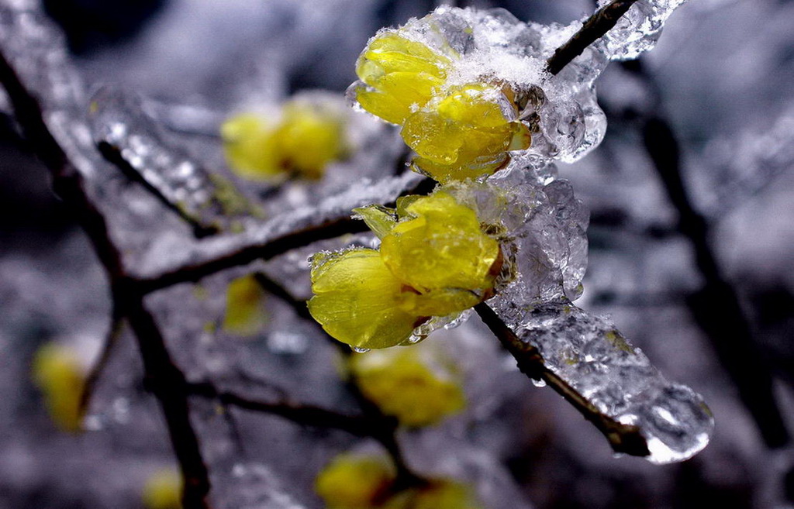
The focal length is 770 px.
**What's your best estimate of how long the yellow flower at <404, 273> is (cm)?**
2.0 cm.

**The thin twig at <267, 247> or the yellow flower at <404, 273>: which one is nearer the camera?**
The yellow flower.

